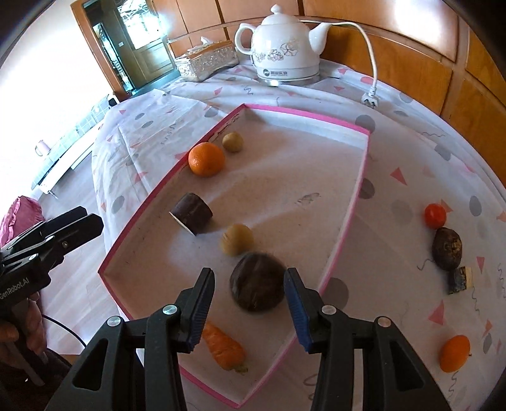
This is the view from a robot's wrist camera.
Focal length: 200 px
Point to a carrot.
(225,349)
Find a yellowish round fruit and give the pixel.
(236,239)
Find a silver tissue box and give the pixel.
(207,60)
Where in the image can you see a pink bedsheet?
can't see any pink bedsheet
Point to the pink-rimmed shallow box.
(357,187)
